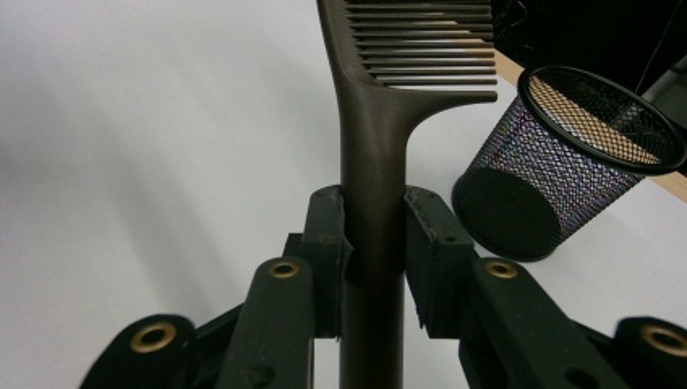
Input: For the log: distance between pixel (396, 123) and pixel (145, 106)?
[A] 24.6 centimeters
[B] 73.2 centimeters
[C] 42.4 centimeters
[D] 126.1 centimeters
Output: [A]
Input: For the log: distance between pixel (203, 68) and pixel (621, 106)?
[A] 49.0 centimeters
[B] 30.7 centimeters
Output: [B]
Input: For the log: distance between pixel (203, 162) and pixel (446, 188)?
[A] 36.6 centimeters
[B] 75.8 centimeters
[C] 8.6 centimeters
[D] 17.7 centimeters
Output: [D]
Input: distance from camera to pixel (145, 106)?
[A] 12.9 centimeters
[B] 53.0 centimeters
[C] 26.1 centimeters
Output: [C]
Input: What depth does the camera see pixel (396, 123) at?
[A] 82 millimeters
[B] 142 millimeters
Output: [A]
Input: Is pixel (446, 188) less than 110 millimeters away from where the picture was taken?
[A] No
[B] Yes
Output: [A]
